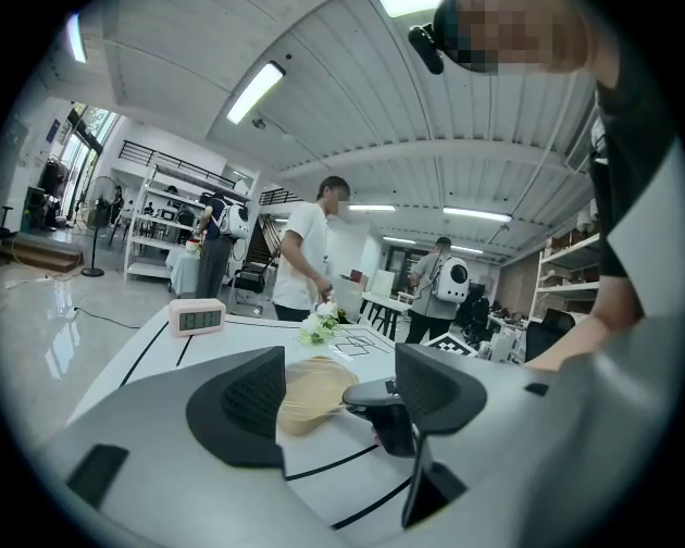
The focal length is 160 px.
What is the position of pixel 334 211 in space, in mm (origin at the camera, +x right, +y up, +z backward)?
(-55, 420, -1053)

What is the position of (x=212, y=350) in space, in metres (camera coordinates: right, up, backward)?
(-0.300, -0.179, -0.301)

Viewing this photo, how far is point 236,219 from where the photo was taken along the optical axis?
5.389ft

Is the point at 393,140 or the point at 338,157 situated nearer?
the point at 393,140

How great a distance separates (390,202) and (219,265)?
406.9 centimetres

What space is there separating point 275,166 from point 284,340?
14.247 feet

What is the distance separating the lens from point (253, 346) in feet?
1.254

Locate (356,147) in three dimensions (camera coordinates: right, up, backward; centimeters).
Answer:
(22.4, 210.8, -230.7)

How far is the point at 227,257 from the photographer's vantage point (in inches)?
71.04

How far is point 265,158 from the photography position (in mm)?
3053

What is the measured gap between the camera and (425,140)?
67.45 inches

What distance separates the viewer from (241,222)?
1699 millimetres

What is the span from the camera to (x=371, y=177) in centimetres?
312.0

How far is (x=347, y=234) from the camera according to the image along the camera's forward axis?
544.9 centimetres

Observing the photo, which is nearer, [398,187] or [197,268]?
[197,268]

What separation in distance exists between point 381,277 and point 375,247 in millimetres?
3341

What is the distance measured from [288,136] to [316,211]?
7.052ft

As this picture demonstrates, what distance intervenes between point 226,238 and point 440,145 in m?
2.947

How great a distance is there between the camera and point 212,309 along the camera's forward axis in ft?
1.194

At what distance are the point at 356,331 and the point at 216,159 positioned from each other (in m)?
8.980

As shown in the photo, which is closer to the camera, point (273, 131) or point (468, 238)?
point (273, 131)

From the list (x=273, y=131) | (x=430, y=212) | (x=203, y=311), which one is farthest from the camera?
(x=430, y=212)

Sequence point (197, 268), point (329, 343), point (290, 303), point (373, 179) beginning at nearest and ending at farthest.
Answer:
point (329, 343) → point (290, 303) → point (197, 268) → point (373, 179)
